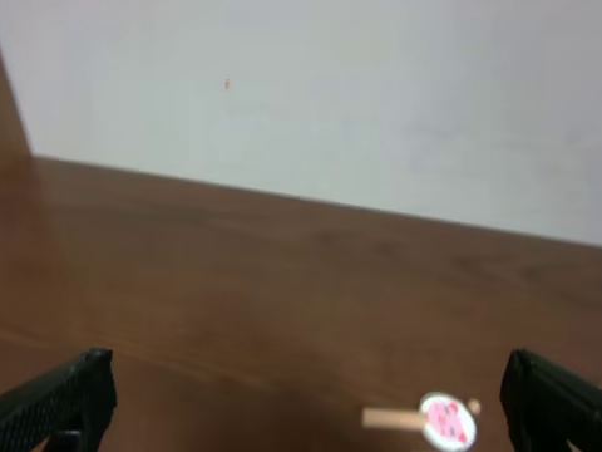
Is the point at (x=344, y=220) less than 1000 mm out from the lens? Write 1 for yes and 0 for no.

1

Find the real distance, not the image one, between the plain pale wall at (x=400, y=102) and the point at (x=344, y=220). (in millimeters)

184 mm

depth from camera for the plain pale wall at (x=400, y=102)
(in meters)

0.547 m

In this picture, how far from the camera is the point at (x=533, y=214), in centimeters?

60.6 cm

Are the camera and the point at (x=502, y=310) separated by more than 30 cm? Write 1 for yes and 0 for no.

1

